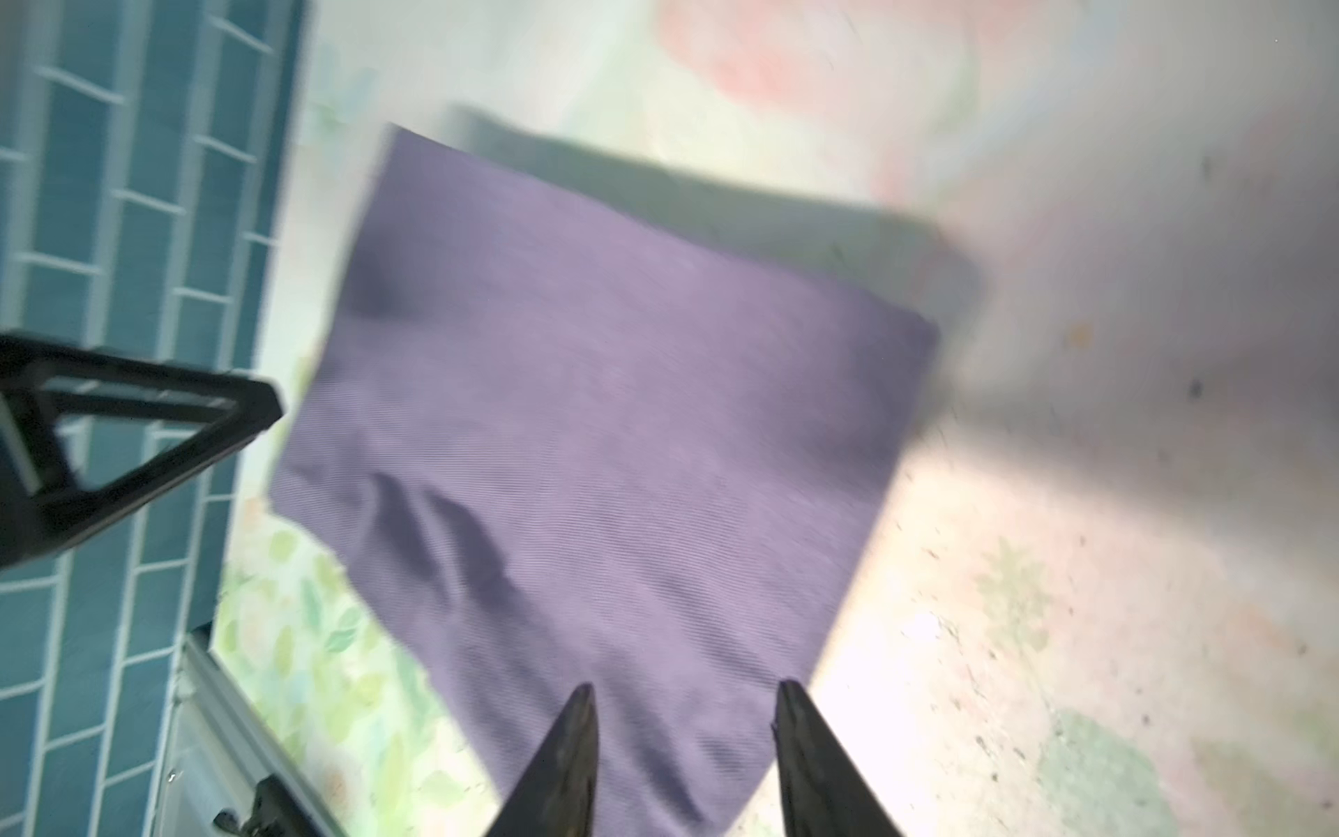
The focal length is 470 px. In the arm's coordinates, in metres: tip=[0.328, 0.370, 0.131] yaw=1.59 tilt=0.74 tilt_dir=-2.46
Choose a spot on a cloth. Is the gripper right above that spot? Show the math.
Cloth: pixel (616, 434)
Spot straight below the gripper: (806, 588)
Error right in the image ≈ -0.075 m
Error up in the image ≈ 0.059 m
Image right, in the arm's axes = (cos(yaw), sin(yaw)) = (cos(1.59), sin(1.59)) = (-0.019, 1.000)
Image up, in the arm's axes = (-sin(yaw), cos(yaw)) = (-1.000, -0.019)
Move = error right × image right + error up × image up = -0.075 × (-0.019, 1.000) + 0.059 × (-1.000, -0.019) = (-0.058, -0.076) m
New position = tip + move = (0.328, 0.370) + (-0.058, -0.076) = (0.270, 0.294) m
Length of the move = √((-0.058)² + (-0.076)²) = 0.096 m
Lined up (within 0.02 m)? 0.096 ≥ 0.02, so no
